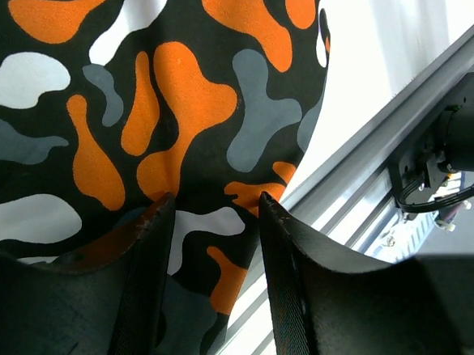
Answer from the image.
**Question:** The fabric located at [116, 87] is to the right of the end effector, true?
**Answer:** no

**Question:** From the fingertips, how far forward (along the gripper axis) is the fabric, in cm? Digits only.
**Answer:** 2.3

